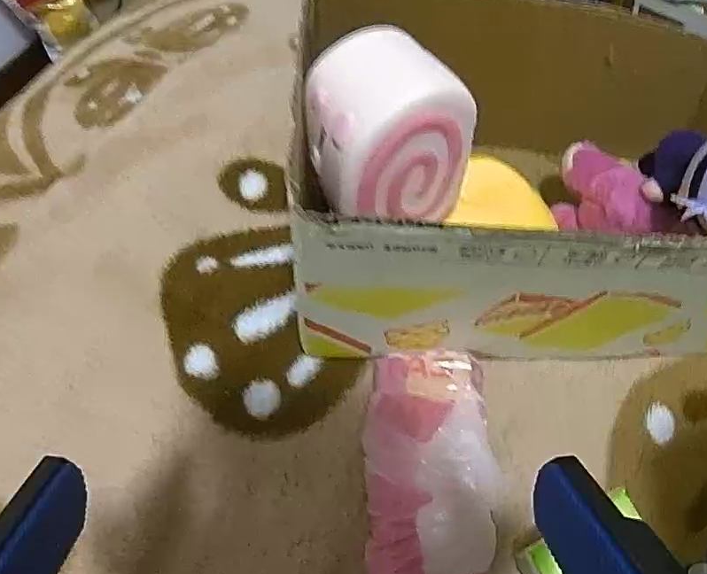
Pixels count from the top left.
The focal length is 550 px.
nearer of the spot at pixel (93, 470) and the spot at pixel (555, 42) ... the spot at pixel (93, 470)
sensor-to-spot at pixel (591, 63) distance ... 267 millimetres
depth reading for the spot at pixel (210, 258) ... 276 millimetres
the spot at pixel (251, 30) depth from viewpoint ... 422 millimetres
